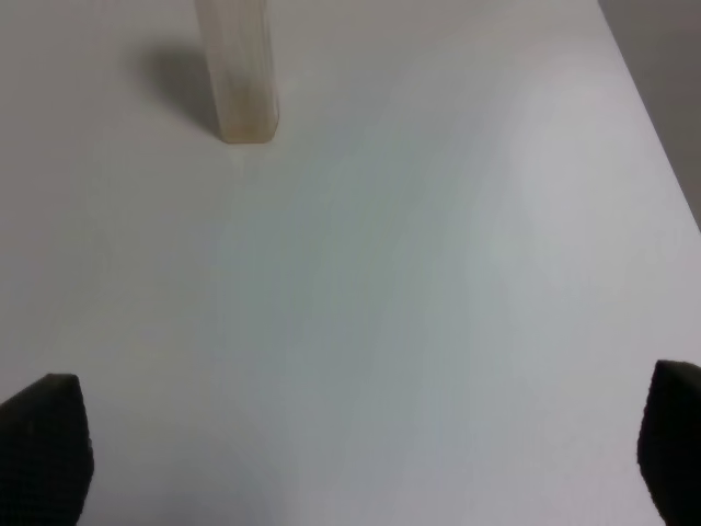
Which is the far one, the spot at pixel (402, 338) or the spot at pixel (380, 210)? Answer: The spot at pixel (380, 210).
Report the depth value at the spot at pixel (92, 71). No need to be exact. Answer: 21 inches.
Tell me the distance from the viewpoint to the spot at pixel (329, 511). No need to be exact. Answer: 13 inches.
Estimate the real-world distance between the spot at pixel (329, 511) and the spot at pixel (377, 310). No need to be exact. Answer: 5 inches.
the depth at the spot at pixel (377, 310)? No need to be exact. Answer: 16 inches.
